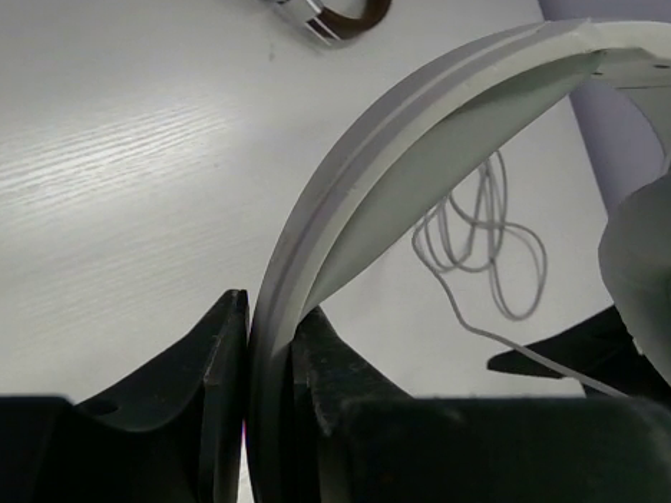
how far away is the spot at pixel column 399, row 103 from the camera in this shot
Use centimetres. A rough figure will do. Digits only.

12

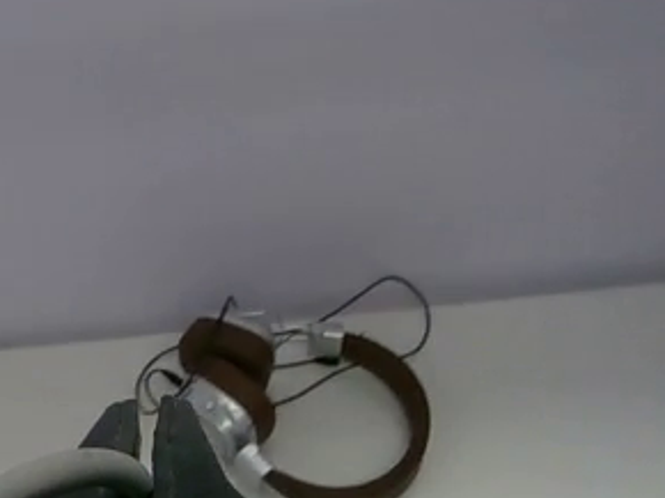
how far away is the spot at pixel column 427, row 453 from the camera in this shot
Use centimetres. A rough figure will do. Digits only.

68

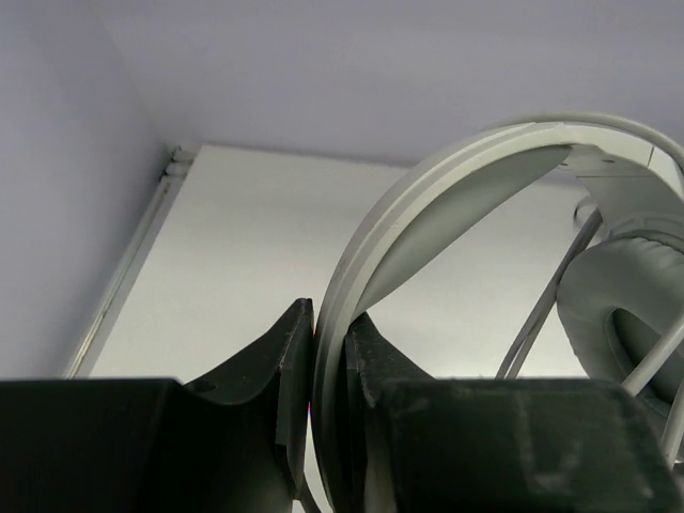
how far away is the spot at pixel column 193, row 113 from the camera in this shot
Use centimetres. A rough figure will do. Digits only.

62

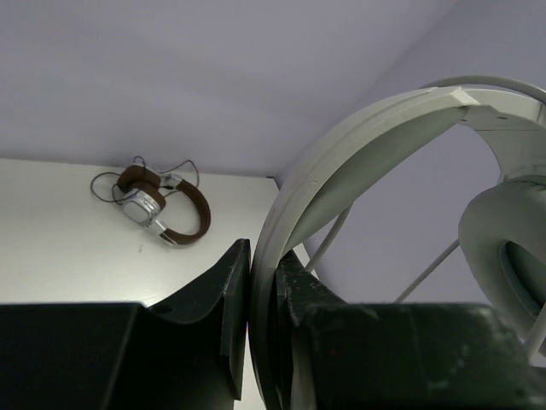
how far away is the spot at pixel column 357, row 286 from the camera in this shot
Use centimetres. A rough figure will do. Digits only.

83

